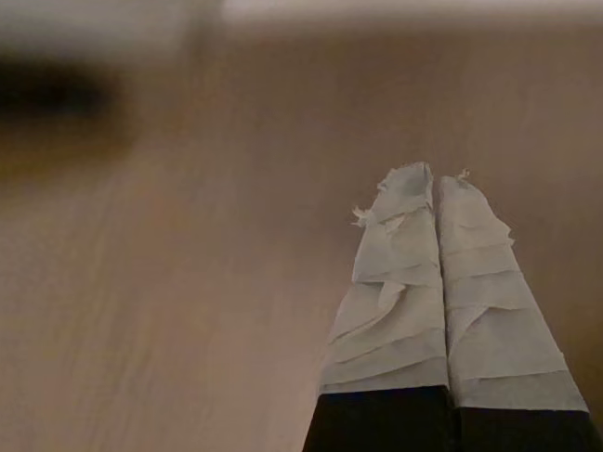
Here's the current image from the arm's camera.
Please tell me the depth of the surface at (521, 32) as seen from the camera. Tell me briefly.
Estimated at 57.4 cm.
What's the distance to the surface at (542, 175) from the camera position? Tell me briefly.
60.3 cm.
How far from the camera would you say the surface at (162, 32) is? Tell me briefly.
Depth: 53.2 cm.
